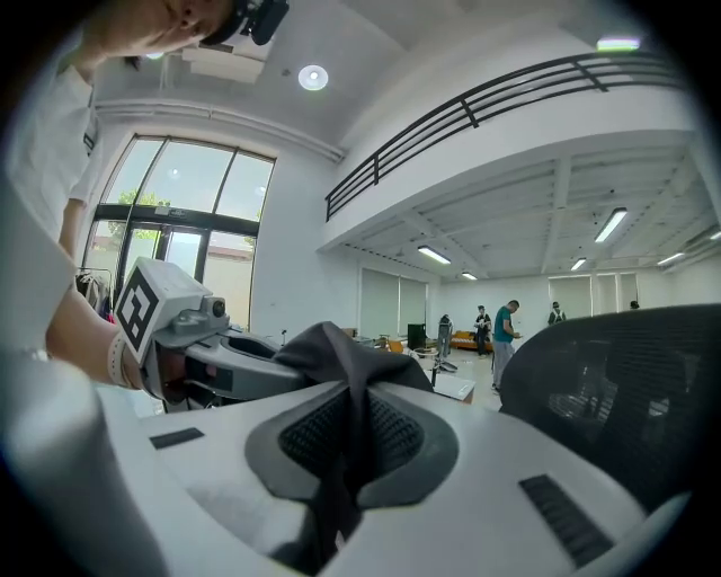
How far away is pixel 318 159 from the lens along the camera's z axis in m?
3.364

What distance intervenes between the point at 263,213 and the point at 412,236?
2.897 metres

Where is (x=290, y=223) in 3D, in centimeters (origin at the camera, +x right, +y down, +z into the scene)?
(-140.1, -143.0, 308.5)

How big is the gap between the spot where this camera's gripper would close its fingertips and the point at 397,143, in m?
3.029

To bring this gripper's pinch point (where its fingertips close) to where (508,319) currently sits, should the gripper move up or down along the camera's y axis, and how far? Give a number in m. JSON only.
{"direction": "down", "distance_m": 0.336}

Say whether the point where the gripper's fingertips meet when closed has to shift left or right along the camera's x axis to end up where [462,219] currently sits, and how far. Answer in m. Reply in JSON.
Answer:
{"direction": "right", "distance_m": 1.585}

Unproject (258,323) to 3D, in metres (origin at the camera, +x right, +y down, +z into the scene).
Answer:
(-1.818, 0.502, 2.747)

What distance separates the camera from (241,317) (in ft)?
8.968

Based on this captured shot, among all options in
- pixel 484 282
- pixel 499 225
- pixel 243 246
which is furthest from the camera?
pixel 484 282

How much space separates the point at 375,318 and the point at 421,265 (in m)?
2.255

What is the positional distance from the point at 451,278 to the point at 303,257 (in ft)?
16.146

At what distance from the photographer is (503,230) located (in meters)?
2.344

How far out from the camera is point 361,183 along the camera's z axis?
8.338ft

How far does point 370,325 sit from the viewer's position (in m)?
4.323

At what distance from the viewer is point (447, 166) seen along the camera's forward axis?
4.039 ft

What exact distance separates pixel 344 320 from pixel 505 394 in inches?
143.44

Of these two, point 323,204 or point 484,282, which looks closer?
point 323,204

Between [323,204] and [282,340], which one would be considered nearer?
[282,340]

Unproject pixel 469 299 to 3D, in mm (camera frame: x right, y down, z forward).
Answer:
(3618, 115, 5125)

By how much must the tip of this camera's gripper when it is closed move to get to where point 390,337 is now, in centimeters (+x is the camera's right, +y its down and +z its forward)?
(86.3, 115.8, 470.4)

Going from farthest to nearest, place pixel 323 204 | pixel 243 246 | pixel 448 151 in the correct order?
1. pixel 323 204
2. pixel 243 246
3. pixel 448 151

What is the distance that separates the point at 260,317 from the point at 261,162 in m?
3.286

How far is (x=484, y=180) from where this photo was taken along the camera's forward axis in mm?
1421

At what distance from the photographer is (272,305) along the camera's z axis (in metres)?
2.892

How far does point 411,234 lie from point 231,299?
3.531 metres

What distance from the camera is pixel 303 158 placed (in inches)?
124.85

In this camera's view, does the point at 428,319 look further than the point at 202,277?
Yes
